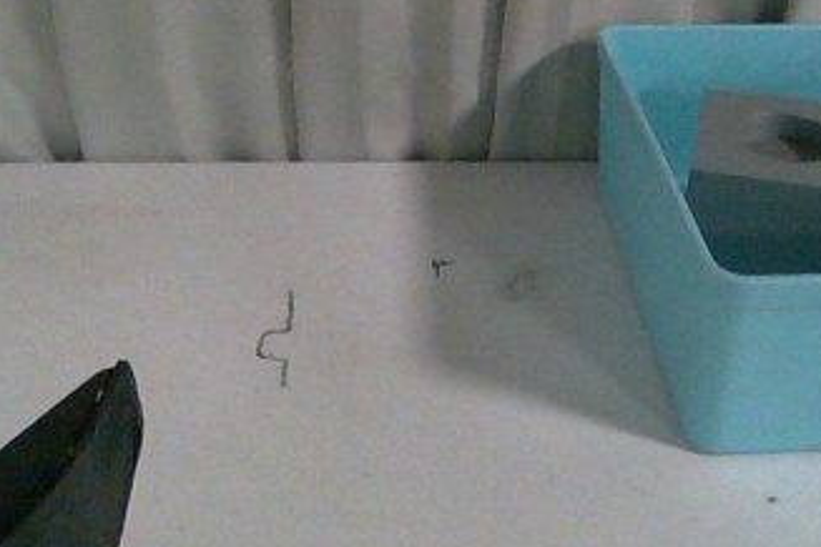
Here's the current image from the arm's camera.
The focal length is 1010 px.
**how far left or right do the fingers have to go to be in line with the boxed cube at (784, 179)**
About 154 mm to the right.

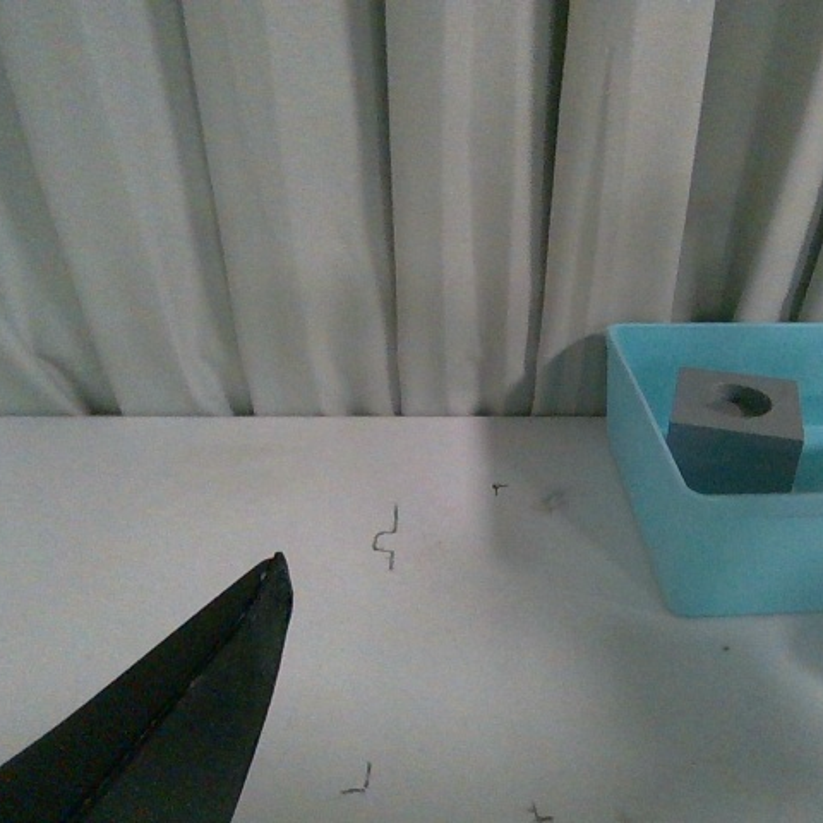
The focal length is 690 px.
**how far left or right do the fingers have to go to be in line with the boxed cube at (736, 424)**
About 158 mm to the right.

